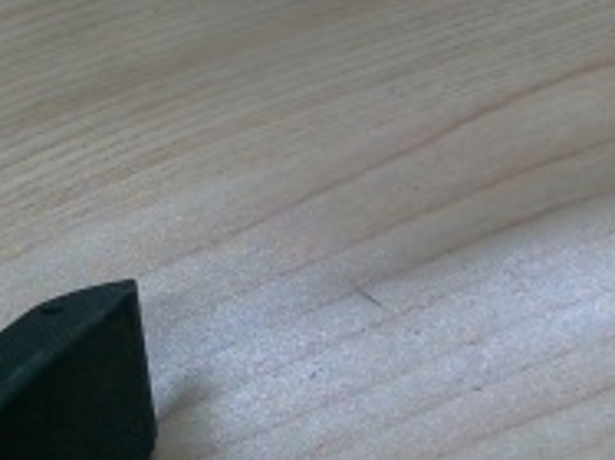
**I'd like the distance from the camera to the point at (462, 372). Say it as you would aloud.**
Ten centimetres.

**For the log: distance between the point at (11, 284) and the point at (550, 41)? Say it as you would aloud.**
Ten centimetres.

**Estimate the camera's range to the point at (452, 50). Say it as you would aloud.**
Thirteen centimetres.

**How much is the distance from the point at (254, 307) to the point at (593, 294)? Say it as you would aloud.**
Five centimetres.

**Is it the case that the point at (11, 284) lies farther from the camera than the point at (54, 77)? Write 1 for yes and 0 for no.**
0

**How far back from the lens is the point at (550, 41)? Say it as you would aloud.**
Thirteen centimetres.

